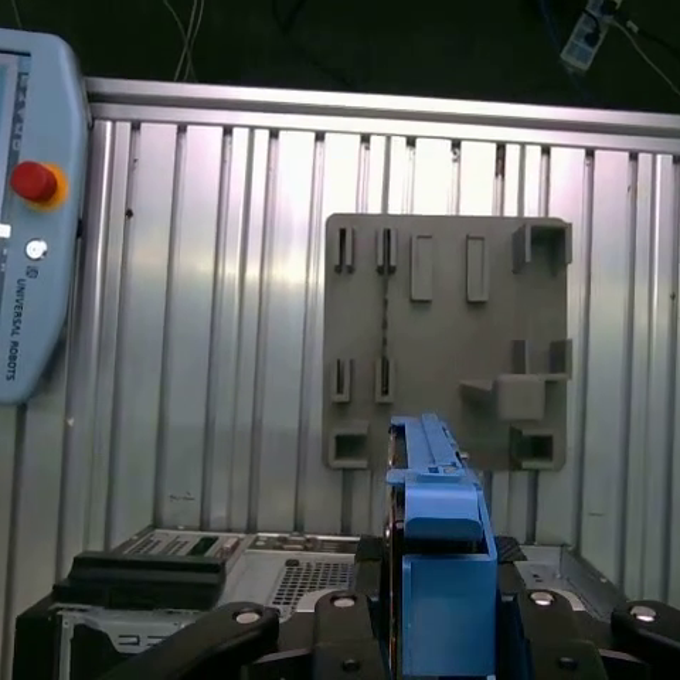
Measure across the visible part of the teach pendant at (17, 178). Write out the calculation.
Real size ≈ 29.5 cm
Edges: (17, 31), (17, 403)
Size in the image = 403 - 31 = 372 px
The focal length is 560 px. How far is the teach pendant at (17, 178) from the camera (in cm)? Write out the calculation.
Depth = focal length * real size / size in the image = 560 * 29.5 / 372 = 44.4 cm
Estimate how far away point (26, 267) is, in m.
0.438
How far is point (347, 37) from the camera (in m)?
1.344
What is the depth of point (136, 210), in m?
0.482
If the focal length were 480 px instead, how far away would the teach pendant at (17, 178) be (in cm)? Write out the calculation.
Depth = focal length * real size / size in the image = 480 * 29.5 / 372 = 38.1 cm
